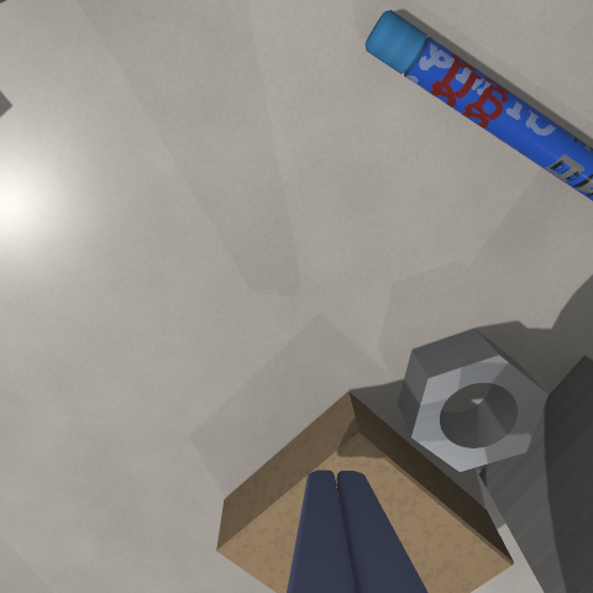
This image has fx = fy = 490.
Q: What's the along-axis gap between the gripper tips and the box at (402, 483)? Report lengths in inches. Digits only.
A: 0.4
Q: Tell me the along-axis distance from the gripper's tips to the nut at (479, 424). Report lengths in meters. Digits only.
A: 0.024
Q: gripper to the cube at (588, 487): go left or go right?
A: right
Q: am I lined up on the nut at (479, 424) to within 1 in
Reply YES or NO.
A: NO
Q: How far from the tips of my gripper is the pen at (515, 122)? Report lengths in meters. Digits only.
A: 0.094
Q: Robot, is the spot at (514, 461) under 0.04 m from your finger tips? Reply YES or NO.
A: NO
